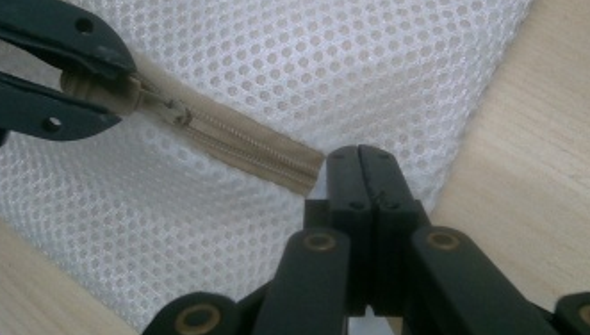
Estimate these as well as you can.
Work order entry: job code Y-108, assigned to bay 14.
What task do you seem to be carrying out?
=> Opening or closing a zipped mesh bag
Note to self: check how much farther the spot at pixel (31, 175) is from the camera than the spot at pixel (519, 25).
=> ~3.8 cm
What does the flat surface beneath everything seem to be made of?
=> It seems to be made of light-coloured wood.
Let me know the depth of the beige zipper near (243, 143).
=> ~10.8 cm
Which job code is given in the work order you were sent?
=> The job code is Y-108.
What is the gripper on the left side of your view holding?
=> It is holding one end of the beige zipper.
